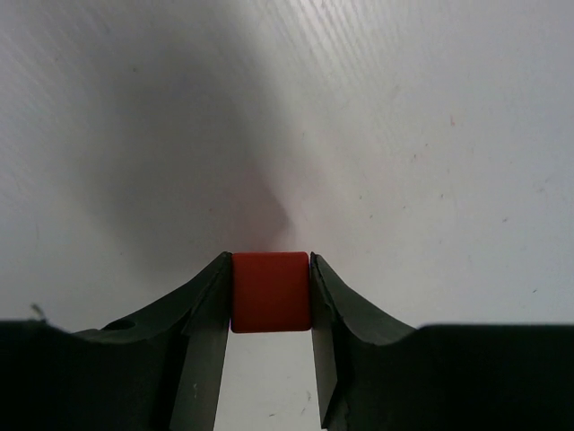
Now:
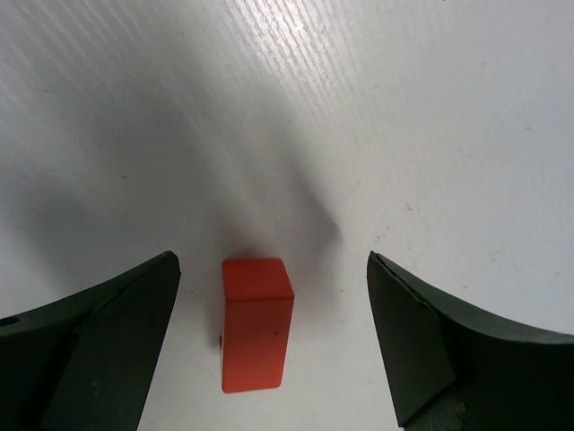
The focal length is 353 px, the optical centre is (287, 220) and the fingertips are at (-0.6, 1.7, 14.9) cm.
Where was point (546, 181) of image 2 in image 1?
out of view
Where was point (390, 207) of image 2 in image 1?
[431, 120]
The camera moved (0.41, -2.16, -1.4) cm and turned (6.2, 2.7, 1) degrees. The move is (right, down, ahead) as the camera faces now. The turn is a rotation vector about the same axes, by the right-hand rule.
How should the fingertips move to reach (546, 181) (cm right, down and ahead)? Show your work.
Match in image 1: out of view, so can't triangulate
Depth by eye ≈ 19.0 cm
Right of the camera ≈ 14.2 cm
Down from the camera ≈ -2.1 cm
From the fingertips = (right, down, depth) - fingertips = (14.2, -2.1, 19.0) - (-0.6, 1.7, 14.9) = (14.8, -3.8, 4.1) cm
Between the fingers? no
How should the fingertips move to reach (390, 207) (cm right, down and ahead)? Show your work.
Match in image 1: (431, 120)
Lens distortion: small
Without the rotation = (431, 120) rotated by (-6.2, -2.7, -1) degrees = (407, 159)
Parallax in y = 159 - 207 = -48 px
Pixels from centre = 159 - 220 = -61 px
Depth = (focal length × move down - pixels from centre × move ahead) / parallax = (353 × (-2.16) - (-61) × (-1.4)) / (-48) = (-762.48 - 85.4) / (-48) = -847.88 / (-48) = 17.7 cm
Right of the camera = (x - centre x) × depth / focal length = (390 - 287) × 17.7 / 353 = 5.2 cm
Down from the camera = (y - centre y) × depth / focal length = (207 - 220) × 17.7 / 353 = -0.7 cm
From the fingertips = (right, down, depth) - fingertips = (5.2, -0.7, 17.7) - (-0.6, 1.7, 14.9) = (5.8, -2.4, 2.8) cm
Between the fingers? no
